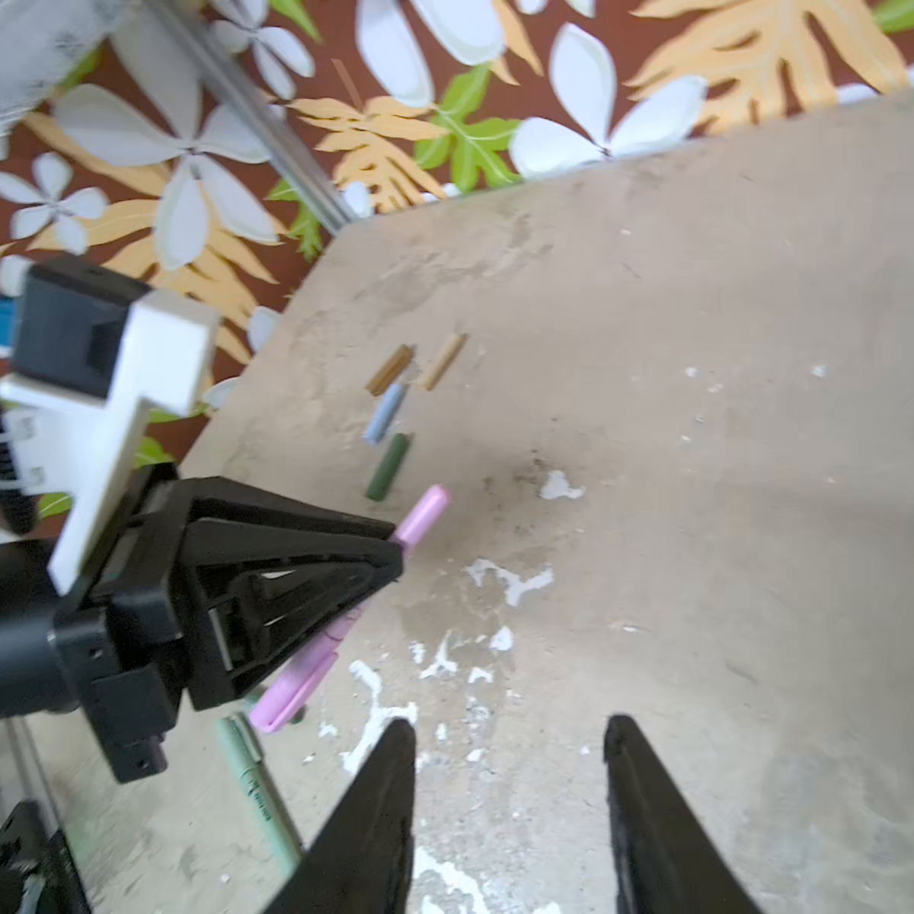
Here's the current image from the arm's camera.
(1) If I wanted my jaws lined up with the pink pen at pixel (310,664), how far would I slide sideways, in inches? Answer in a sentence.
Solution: The lateral move that lines the hand up with the pink pen at pixel (310,664) is 3.2 inches to the left.
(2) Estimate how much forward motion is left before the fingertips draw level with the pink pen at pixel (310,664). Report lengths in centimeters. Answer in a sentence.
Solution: In the pointing direction, the distance still to close between the jaws and the pink pen at pixel (310,664) is 9.9 centimeters.
